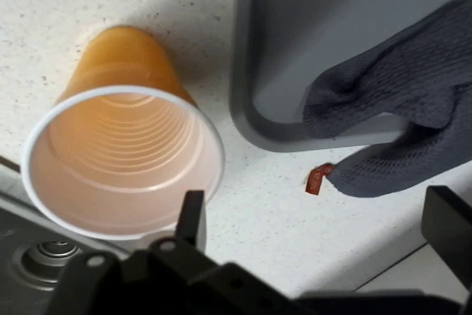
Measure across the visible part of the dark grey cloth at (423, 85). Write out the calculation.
Real size ≈ 11.8 cm
Edges: (395, 34), (466, 162)
Size in the image = sqrt((466 - 395)^2 + (162 - 34)^2) = 146 px
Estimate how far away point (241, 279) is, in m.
0.091
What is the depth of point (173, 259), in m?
0.106
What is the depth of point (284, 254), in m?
0.463
